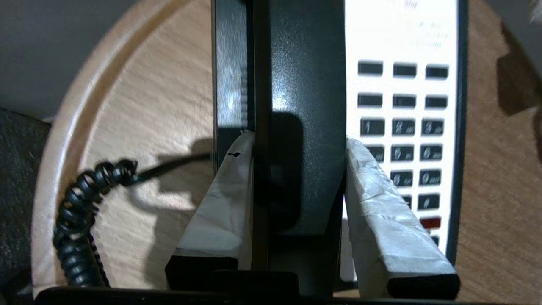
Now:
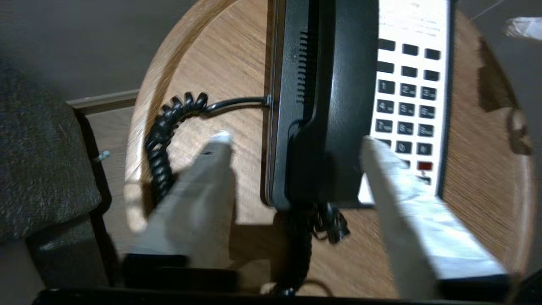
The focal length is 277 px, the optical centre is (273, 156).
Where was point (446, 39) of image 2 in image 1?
[455, 47]
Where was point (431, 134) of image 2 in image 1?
[437, 181]
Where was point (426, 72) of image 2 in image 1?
[428, 98]
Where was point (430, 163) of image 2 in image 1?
[437, 219]
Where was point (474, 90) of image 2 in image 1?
[496, 97]
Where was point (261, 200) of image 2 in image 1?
hidden
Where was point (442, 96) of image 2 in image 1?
[452, 128]
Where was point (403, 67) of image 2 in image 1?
[395, 97]
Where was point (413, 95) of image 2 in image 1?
[411, 132]
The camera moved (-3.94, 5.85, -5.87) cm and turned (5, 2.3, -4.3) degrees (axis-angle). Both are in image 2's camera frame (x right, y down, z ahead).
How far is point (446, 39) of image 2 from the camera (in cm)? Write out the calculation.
Match in image 1: (455, 47)
Lens distortion: small
Without the rotation = (455, 47) rotated by (-5, -2.3, 4.3) degrees = (441, 89)
Parallax in y = 89 - 39 = 50 px
Pixels from centre = 89 - 156 = -67 px
Depth = (focal length * move down - pixels from centre * move ahead) / parallax = (277 * 5.85 - (-67) * (-5.87)) / 50 = (1620.45 - 393.29) / 50 = 1227.16 / 50 = 24.5 cm
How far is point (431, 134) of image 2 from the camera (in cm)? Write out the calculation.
Match in image 1: (437, 181)
Lens distortion: small
Without the rotation = (437, 181) rotated by (-5, -2.3, 4.3) degrees = (421, 217)
Parallax in y = 217 - 134 = 83 px
Pixels from centre = 217 - 156 = 61 px
Depth = (focal length * move down - pixels from centre * move ahead) / parallax = (277 * 5.85 - 61 * (-5.87)) / 83 = (1620.45 - (-358.07)) / 83 = 1978.52 / 83 = 23.8 cm
